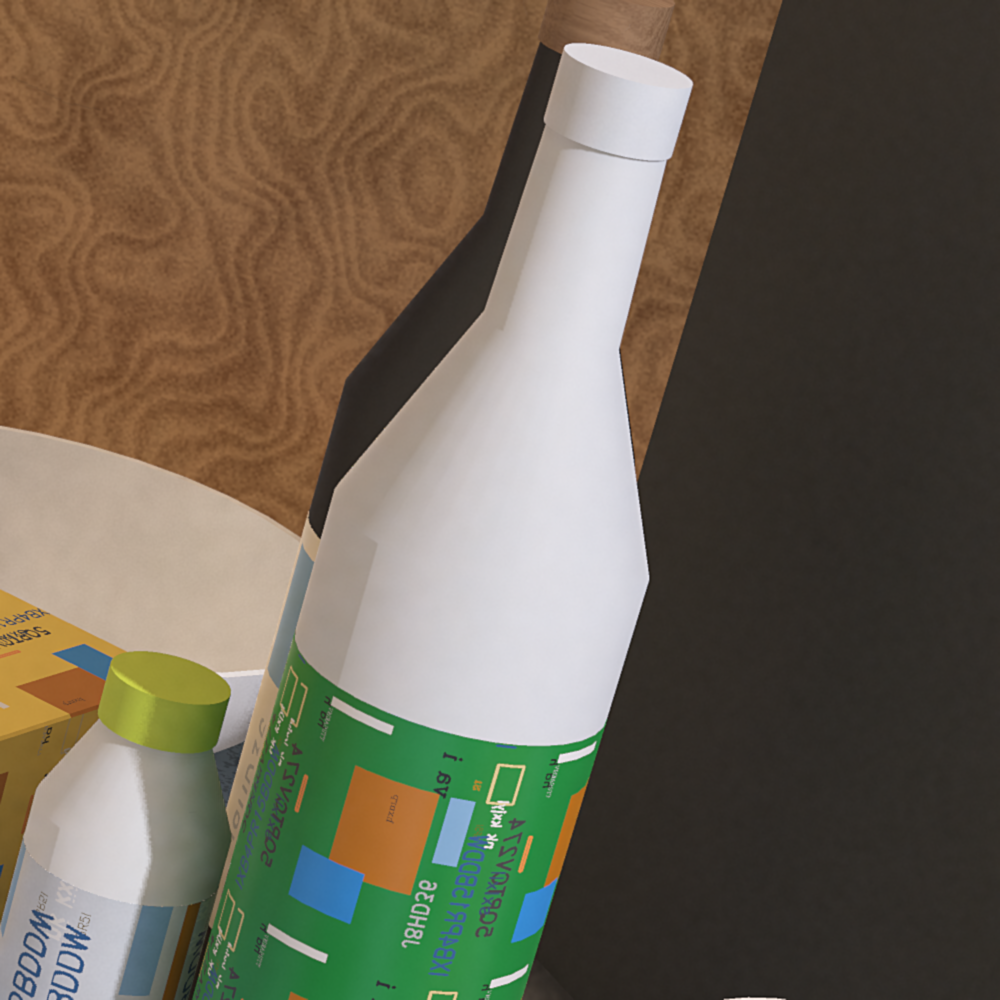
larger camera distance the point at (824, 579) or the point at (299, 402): the point at (299, 402)
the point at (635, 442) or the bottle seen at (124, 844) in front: the bottle seen at (124, 844)
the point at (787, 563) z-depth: 45 inches
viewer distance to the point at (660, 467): 47 inches
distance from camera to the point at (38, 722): 44 inches
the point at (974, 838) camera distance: 42 inches
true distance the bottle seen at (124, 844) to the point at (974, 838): 8 inches
